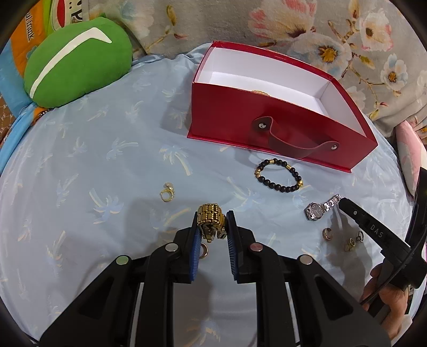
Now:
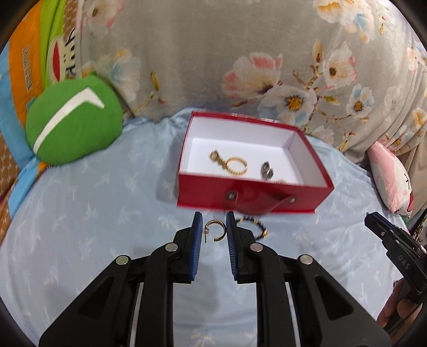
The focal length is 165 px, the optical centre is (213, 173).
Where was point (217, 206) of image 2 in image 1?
[240, 142]
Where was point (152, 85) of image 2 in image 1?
[167, 20]
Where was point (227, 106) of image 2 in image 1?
[253, 45]
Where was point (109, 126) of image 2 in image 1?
[115, 61]
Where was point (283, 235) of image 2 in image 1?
[320, 191]
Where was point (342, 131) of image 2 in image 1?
[374, 99]
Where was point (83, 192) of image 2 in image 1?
[75, 128]
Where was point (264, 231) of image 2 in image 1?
[299, 181]
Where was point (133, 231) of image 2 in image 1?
[123, 167]
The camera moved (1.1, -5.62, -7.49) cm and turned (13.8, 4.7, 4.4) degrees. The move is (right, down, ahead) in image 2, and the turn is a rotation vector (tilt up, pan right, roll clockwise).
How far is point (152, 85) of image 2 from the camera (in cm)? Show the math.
Same point in image 1: (167, 20)
Lens distortion: too large to triangulate
Estimated depth: about 45.2 cm
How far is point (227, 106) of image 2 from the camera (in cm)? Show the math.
Same point in image 1: (253, 45)
Lens distortion: too large to triangulate
Estimated depth: about 53.1 cm
